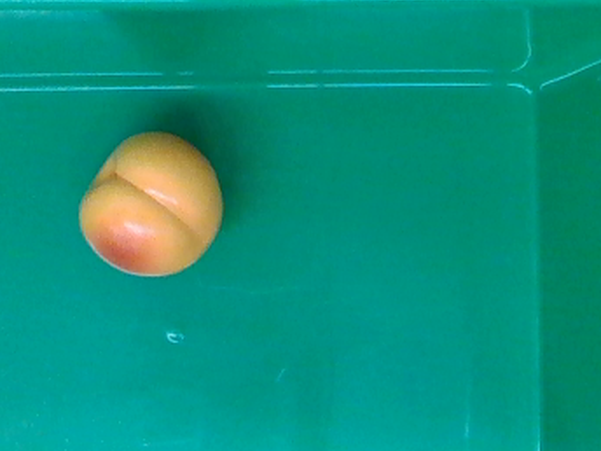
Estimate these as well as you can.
Operator: Tell me how far into the scene the spot at (254, 364) sits, measured from the camera.
Robot: 50.5 centimetres
Operator: depth from camera for the spot at (177, 163)
Robot: 45.2 centimetres
Operator: What depth does the camera see the spot at (41, 7) at?
Robot: 37.2 centimetres
Operator: How far is the spot at (89, 97) from me, looking through this camera?
Robot: 49.3 centimetres
Operator: What's the camera depth reading for the spot at (413, 359)?
Robot: 50.8 centimetres
Operator: Straight-line distance, the spot at (254, 364) to the spot at (123, 182)?
Robot: 11.2 centimetres
Operator: is the spot at (123, 182) further away than 88 centimetres from cam
Robot: no
Operator: Taking depth into account, what's the distance between the spot at (177, 163) and the spot at (413, 359)?
Robot: 14.9 centimetres
